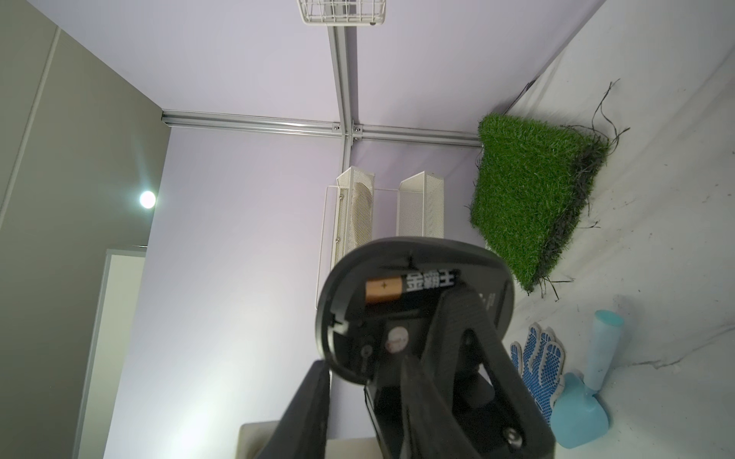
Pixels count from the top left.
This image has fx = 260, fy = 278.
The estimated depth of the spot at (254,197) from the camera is 29.5 inches.
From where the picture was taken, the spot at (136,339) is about 27.5 inches away.
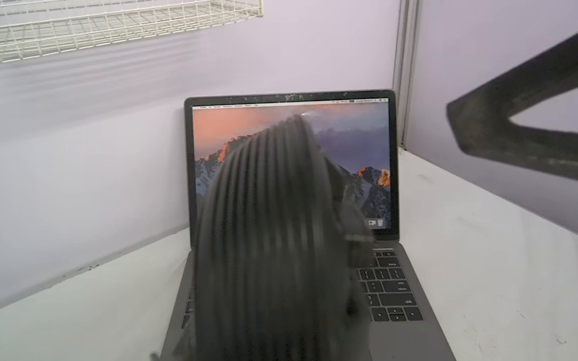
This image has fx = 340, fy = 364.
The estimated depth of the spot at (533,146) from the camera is 3.7 inches.
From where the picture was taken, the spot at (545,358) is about 15.6 inches away.
